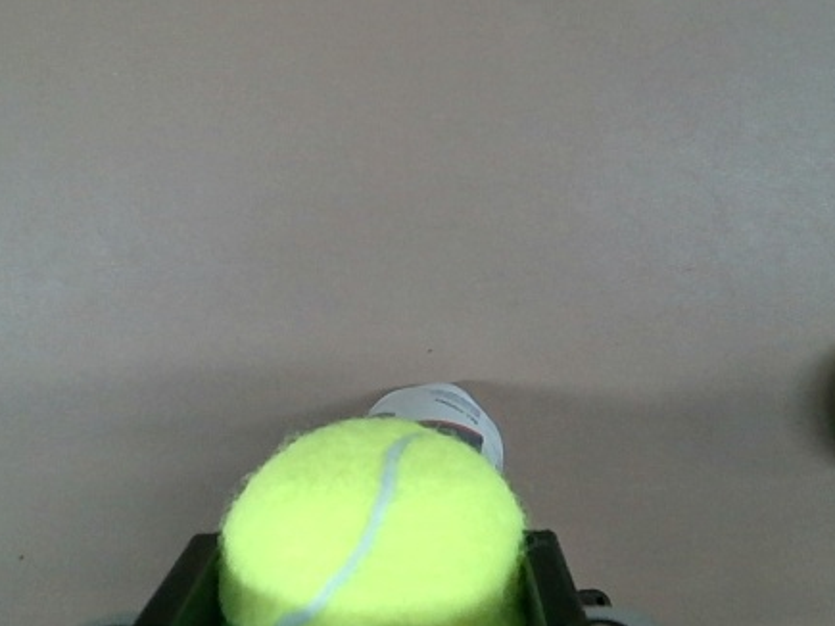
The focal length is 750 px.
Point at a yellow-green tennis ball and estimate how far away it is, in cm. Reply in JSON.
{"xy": [369, 573], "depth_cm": 12.6}
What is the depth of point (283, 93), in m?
0.41
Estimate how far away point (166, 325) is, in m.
0.42
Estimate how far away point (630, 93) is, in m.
0.39
